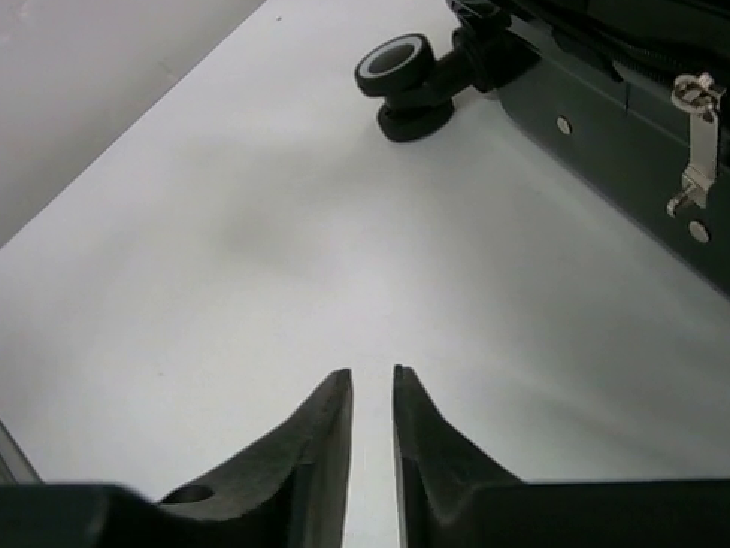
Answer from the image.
**depth check: pixel 245,424 vs pixel 23,475, which is farther
1: pixel 23,475 2: pixel 245,424**
1

**Does the wheel located at 397,67 lie beyond 20 centimetres of the camera?
1: Yes 2: No**
1

**How far is pixel 297,157 from where the picture was taken?
1: 44.9 centimetres 2: 17.9 centimetres 3: 11.3 centimetres 4: 28.4 centimetres**
1

**From where the camera stands, is pixel 579,191 or pixel 321,60 closer?
1: pixel 579,191 2: pixel 321,60**
1

**Depth estimate for pixel 721,338, please.
1: 13.7 centimetres 2: 22.5 centimetres**
2

